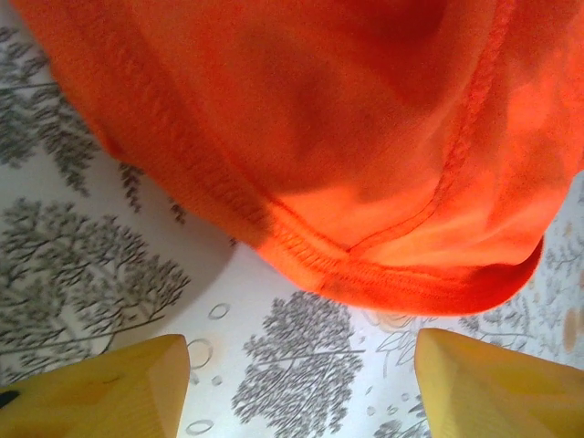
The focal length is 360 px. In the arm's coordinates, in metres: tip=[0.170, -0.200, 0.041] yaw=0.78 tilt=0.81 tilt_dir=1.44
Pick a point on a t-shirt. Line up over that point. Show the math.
T-shirt: at (365, 274)
Spot straight below the gripper: (246, 326)
Offset right in the picture ≈ 0.046 m
Offset up in the picture ≈ 0.014 m
Picture right, in the arm's axes = (cos(yaw), sin(yaw)) = (cos(0.78), sin(0.78)) = (0.711, 0.703)
Picture up, in the arm's axes = (-sin(yaw), cos(yaw)) = (-0.703, 0.711)
Move = offset right × picture right + offset up × picture up = 0.046 × (0.711, 0.703) + 0.014 × (-0.703, 0.711) = (0.023, 0.042) m
Goal = tip + move = (0.170, -0.200) + (0.023, 0.042) = (0.193, -0.158) m
Length of the move = √(0.023² + 0.042²) = 0.048 m
Already lined up (within 0.02 m)? 0.048 ≥ 0.02, so no
